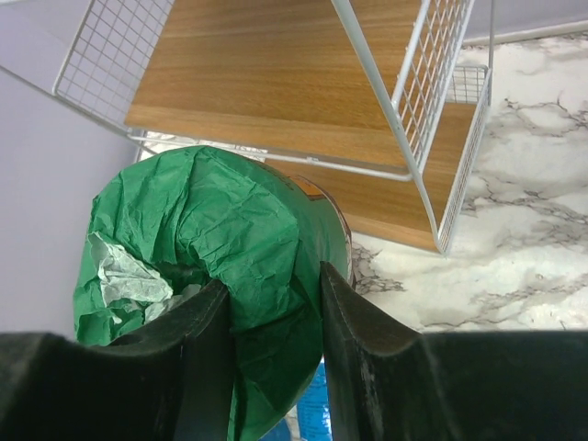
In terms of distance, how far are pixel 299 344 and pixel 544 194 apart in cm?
39.6

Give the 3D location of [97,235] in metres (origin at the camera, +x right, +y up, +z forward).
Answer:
(-0.069, -0.005, 0.125)

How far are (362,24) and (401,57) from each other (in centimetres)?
4.5

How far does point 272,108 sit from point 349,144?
74 mm

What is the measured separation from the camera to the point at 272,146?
263 mm

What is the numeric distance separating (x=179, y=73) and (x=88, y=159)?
47.5 centimetres

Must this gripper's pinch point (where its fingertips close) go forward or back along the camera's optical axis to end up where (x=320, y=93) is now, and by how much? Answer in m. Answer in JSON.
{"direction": "forward", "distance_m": 0.104}

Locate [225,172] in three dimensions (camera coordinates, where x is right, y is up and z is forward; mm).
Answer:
(-25, 18, 127)

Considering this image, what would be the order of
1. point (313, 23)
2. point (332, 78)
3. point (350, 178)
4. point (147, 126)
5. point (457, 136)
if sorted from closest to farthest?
point (332, 78)
point (313, 23)
point (147, 126)
point (457, 136)
point (350, 178)

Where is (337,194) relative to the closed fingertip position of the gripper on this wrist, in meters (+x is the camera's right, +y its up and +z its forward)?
(0.062, 0.058, 0.346)

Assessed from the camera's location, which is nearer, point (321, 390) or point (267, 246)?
point (267, 246)

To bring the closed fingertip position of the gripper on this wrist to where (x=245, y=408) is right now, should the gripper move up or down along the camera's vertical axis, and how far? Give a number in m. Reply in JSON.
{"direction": "down", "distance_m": 0.039}

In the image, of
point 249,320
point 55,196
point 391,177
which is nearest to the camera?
point 249,320

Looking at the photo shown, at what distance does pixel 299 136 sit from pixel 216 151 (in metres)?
0.129

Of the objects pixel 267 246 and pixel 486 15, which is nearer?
pixel 267 246

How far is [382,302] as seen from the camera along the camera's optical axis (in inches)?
17.65

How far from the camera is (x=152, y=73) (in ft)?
1.168

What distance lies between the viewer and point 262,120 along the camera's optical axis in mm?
272

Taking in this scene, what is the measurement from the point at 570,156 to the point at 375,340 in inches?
17.43

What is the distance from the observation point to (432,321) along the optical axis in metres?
0.418

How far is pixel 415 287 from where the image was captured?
435mm

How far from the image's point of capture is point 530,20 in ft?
1.434

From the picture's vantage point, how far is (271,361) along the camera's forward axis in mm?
114

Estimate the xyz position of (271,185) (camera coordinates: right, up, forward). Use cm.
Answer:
(-0.9, 1.3, 12.7)

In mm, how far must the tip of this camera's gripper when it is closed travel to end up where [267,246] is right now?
36

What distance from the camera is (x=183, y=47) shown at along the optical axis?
342 millimetres

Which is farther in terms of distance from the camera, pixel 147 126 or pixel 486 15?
pixel 486 15
